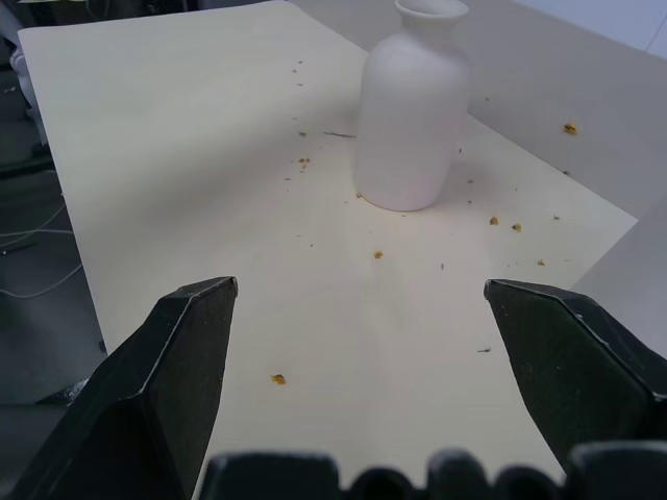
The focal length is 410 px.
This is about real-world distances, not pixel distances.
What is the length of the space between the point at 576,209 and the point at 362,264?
0.670 ft

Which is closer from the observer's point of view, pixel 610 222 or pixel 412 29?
pixel 412 29

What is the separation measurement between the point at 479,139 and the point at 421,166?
6.20 inches

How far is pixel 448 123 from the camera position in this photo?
0.278 metres

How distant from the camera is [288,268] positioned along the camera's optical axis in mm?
279

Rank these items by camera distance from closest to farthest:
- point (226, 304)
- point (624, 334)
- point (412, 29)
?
point (624, 334), point (226, 304), point (412, 29)

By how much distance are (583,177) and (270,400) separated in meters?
0.351

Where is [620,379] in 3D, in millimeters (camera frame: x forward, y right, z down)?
(61, 44, 20)

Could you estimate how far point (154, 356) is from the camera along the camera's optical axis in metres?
0.063

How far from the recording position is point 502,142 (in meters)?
0.416

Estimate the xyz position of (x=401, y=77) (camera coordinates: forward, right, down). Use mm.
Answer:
(261, 46, -108)

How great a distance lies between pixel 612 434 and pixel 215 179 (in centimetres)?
32.1

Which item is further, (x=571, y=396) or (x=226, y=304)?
(x=226, y=304)

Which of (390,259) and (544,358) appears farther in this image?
(390,259)

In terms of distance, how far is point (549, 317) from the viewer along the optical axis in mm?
78

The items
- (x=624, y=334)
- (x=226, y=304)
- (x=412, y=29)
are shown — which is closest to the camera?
(x=624, y=334)

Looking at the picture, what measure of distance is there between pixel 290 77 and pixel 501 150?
251mm

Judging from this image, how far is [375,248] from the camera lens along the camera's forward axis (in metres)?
0.299

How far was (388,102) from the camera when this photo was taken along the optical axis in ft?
0.901

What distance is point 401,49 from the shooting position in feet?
0.852

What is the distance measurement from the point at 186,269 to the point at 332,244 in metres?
0.102

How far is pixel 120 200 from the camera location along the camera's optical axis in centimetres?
31.5

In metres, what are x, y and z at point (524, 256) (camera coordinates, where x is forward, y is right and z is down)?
(0.306, 0.145, 0.006)
